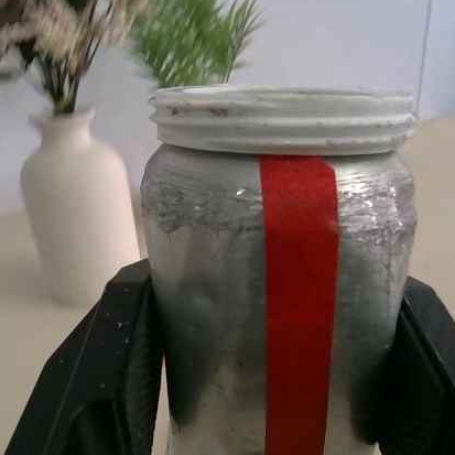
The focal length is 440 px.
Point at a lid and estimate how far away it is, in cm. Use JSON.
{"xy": [229, 118], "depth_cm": 6.0}
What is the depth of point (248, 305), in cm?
6.2
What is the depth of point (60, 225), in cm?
32.7
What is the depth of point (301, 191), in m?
0.060
